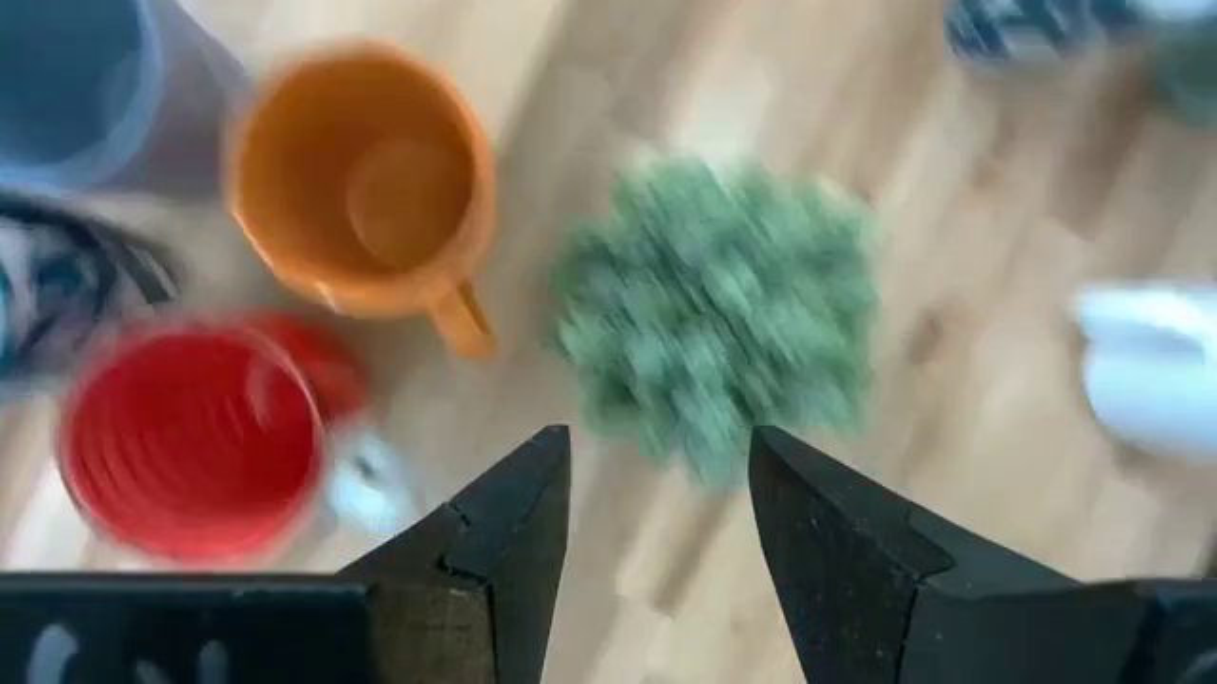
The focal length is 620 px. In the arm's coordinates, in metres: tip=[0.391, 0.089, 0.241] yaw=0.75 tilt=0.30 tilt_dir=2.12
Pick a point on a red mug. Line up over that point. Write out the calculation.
Red mug: at (191, 441)
Going straight down, the gripper lands at: (617, 376)
Error right in the picture: about -0.172 m
Error up in the picture: about -0.026 m
Picture right, in the arm's axes = (cos(yaw), sin(yaw)) = (cos(0.75), sin(0.75)) = (0.732, 0.682)
Picture up, in the arm's axes = (-sin(yaw), cos(yaw)) = (-0.682, 0.732)
Move = error right * picture right + error up * picture up = -0.172 * (0.732, 0.682) + (-0.026) * (-0.682, 0.732) = (-0.108, -0.136) m
Goal = tip + move = (0.391, 0.089) + (-0.108, -0.136) = (0.283, -0.047) m
Length of the move = sqrt((-0.108)^2 + (-0.136)^2) = 0.174 m
Lined up to begin with (within 0.02 m)? 0.174 >= 0.02, so no
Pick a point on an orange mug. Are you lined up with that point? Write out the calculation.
Orange mug: at (362, 181)
Going straight down, the gripper lands at: (617, 376)
Error right in the picture: about -0.119 m
Error up in the picture: about 0.089 m
Picture right, in the arm's axes = (cos(yaw), sin(yaw)) = (cos(0.75), sin(0.75)) = (0.732, 0.682)
Picture up, in the arm's axes = (-sin(yaw), cos(yaw)) = (-0.682, 0.732)
Move = error right * picture right + error up * picture up = -0.119 * (0.732, 0.682) + 0.089 * (-0.682, 0.732) = (-0.148, -0.016) m
Goal = tip + move = (0.391, 0.089) + (-0.148, -0.016) = (0.243, 0.073) m
Length of the move = sqrt((-0.148)^2 + (-0.016)^2) = 0.149 m
Lined up (within 0.02 m)? 0.149 >= 0.02, so no
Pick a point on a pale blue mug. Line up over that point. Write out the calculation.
Pale blue mug: at (77, 86)
Going straight down, the gripper lands at: (617, 376)
Error right in the picture: about -0.221 m
Error up in the picture: about 0.119 m
Picture right, in the arm's axes = (cos(yaw), sin(yaw)) = (cos(0.75), sin(0.75)) = (0.732, 0.682)
Picture up, in the arm's axes = (-sin(yaw), cos(yaw)) = (-0.682, 0.732)
Move = error right * picture right + error up * picture up = -0.221 * (0.732, 0.682) + 0.119 * (-0.682, 0.732) = (-0.243, -0.064) m
Goal = tip + move = (0.391, 0.089) + (-0.243, -0.064) = (0.148, 0.025) m
Length of the move = sqrt((-0.243)^2 + (-0.064)^2) = 0.251 m
Lined up to begin with (within 0.02 m)? 0.251 >= 0.02, so no
